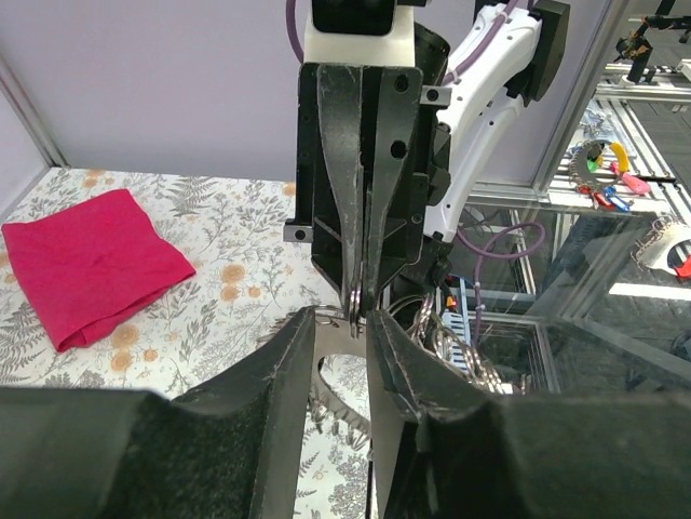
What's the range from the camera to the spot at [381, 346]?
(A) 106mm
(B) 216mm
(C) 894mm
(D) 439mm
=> (A) 106mm
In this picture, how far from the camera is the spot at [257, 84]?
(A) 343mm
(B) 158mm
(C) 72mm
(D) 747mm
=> (D) 747mm
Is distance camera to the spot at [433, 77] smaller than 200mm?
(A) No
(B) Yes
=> (A) No
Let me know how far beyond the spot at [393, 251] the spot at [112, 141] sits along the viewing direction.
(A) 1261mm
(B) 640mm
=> (B) 640mm
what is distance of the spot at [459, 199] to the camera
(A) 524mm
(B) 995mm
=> (A) 524mm
